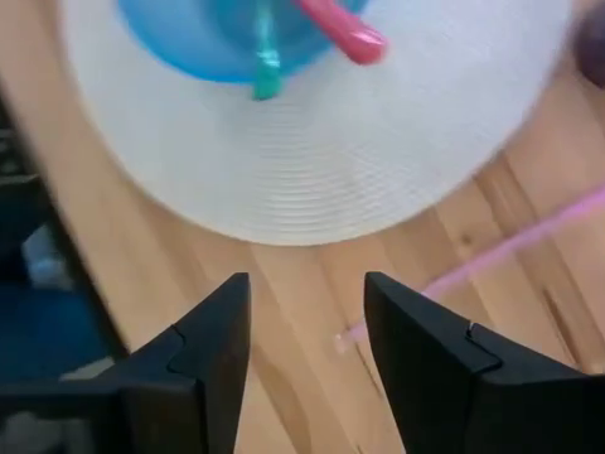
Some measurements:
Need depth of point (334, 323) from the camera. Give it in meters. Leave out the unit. 0.313
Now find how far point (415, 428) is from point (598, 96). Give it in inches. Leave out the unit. 10.9
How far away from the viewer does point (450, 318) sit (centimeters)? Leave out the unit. 8.0
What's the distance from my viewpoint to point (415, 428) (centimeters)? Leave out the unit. 8.1
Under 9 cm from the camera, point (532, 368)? yes
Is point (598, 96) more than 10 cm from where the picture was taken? yes
